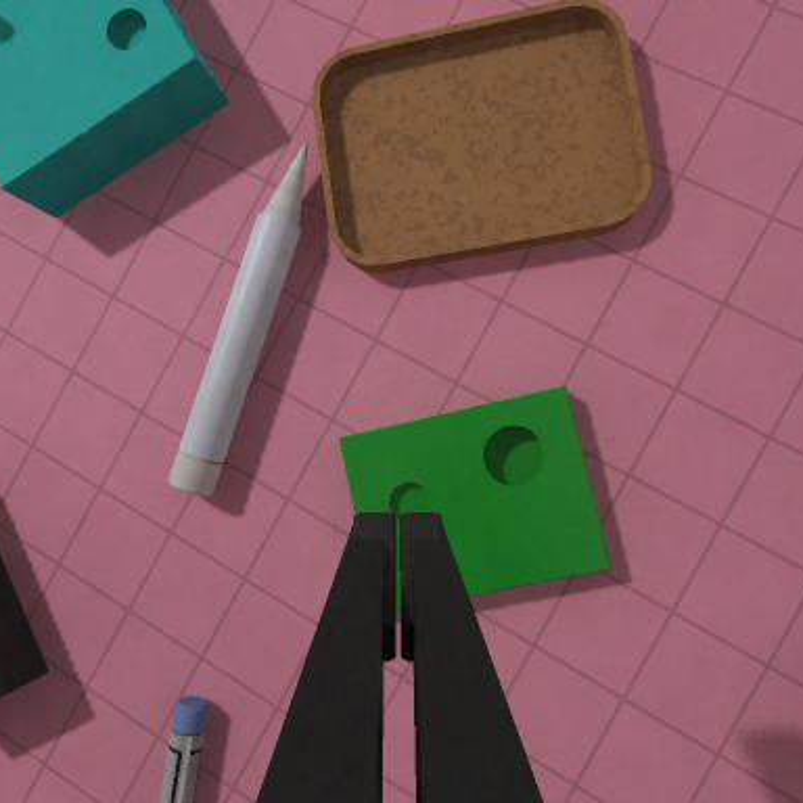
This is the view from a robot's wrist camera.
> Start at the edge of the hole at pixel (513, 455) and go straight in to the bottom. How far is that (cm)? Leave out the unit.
0.8
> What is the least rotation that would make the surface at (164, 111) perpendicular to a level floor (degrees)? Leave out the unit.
0
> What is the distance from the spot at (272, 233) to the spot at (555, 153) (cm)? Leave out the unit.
10.4
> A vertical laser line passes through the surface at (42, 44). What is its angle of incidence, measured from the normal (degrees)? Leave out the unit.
0
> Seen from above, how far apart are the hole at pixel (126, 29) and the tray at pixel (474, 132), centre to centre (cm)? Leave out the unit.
12.5
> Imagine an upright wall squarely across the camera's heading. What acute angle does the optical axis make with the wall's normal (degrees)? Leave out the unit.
82
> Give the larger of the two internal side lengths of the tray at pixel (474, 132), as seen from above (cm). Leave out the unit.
10.6
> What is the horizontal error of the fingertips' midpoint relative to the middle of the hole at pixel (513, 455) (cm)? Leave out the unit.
2.9
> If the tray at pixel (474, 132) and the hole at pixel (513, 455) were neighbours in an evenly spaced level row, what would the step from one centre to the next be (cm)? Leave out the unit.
11.3
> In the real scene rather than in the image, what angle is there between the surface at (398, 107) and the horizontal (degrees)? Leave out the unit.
0
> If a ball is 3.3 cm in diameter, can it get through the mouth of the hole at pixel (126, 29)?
no
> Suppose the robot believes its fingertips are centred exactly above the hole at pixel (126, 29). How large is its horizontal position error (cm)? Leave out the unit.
19.2
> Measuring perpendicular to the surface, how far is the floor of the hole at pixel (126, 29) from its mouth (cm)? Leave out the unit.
0.6
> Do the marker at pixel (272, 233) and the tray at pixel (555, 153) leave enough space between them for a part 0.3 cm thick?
yes
